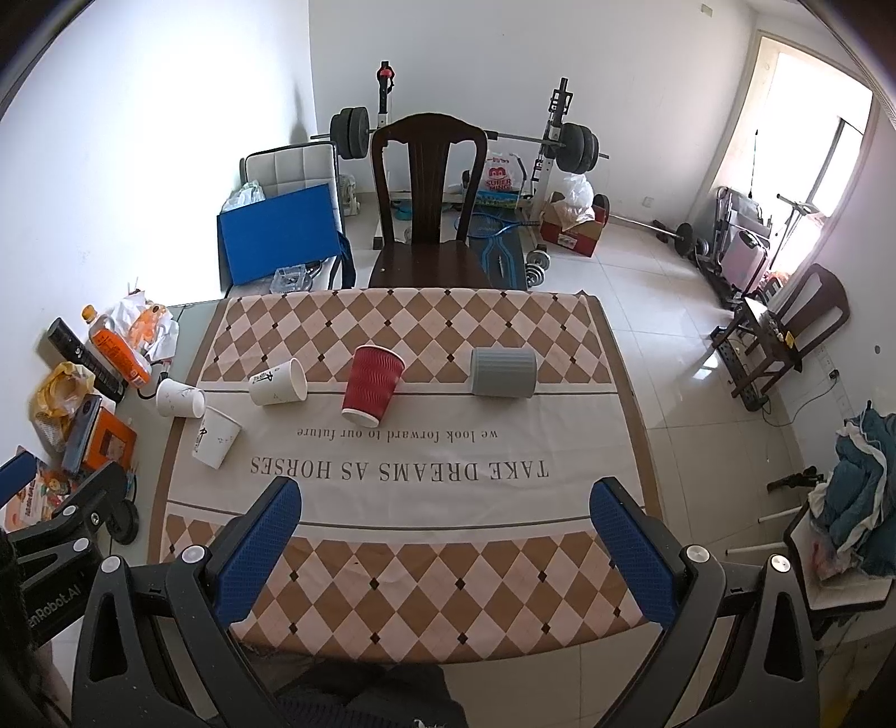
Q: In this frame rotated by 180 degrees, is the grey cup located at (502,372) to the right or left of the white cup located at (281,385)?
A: Left.
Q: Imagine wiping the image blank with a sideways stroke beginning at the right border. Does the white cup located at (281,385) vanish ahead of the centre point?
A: No.
